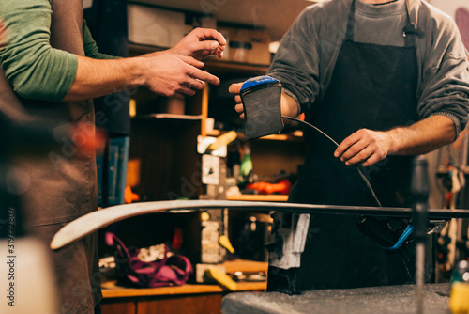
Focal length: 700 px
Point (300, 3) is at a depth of 3.76 metres.
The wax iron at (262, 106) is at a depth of 2.23 metres.
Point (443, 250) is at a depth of 3.83 metres.
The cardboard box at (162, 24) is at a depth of 3.70 metres.
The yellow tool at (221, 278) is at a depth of 3.51 metres.
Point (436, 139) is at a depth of 2.44 metres.
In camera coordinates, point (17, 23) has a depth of 2.17 metres.
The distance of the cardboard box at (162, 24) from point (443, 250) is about 1.95 metres.
